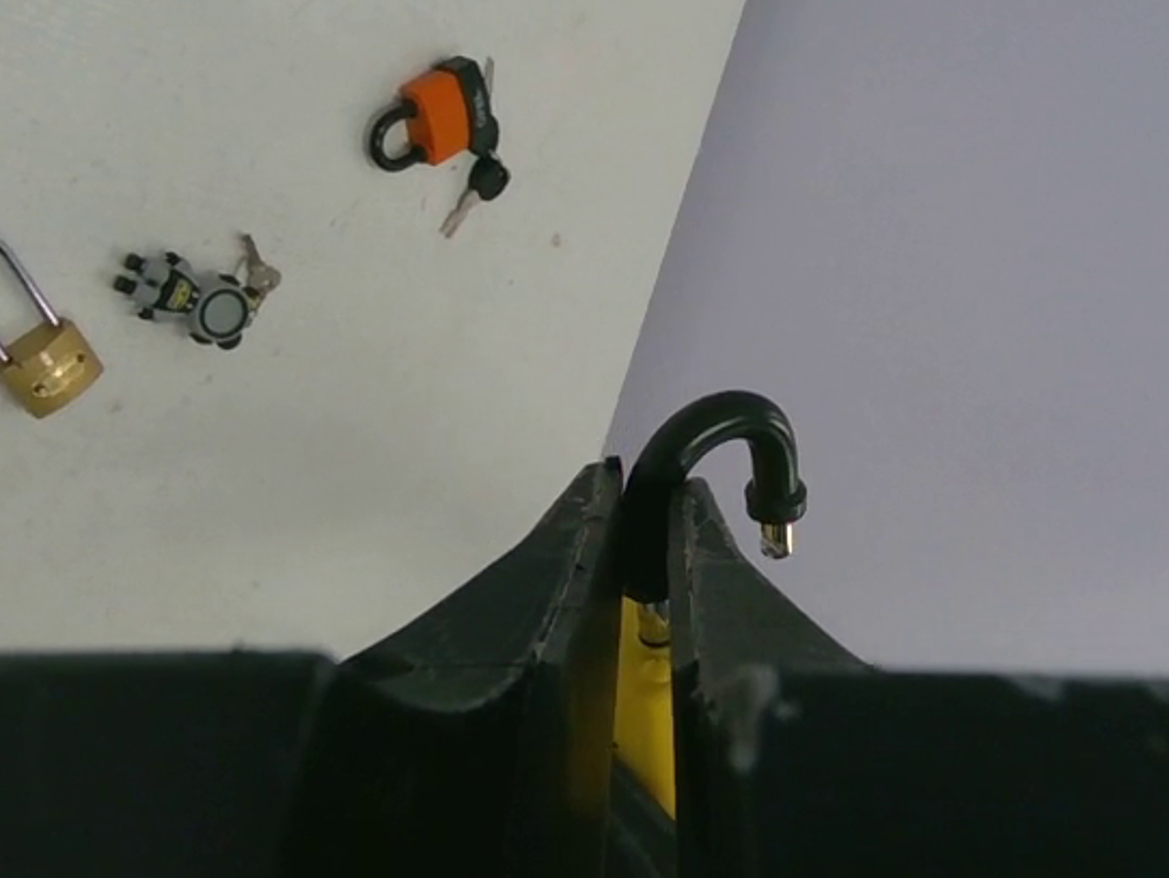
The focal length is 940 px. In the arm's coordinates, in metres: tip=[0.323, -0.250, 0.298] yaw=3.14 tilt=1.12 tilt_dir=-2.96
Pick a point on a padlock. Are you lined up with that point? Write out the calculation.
Padlock: pixel (46, 365)
Spot straight below the gripper: left of the picture
Offset right in the picture ≈ 0.038 m
Offset up in the picture ≈ -0.107 m
Picture right, in the arm's axes = (cos(yaw), sin(yaw)) = (cos(3.14), sin(3.14)) = (-1.000, 0.002)
Picture up, in the arm's axes = (-sin(yaw), cos(yaw)) = (-0.002, -1.000)
Move = offset right × picture right + offset up × picture up = 0.038 × (-1.000, 0.002) + (-0.107) × (-0.002, -1.000) = (-0.038, 0.107) m
New position = tip + move = (0.323, -0.250) + (-0.038, 0.107) = (0.285, -0.143) m
Length of the move = √((-0.038)² + 0.107²) = 0.114 m
Lined up (within 0.02 m)? 0.114 ≥ 0.02, so no
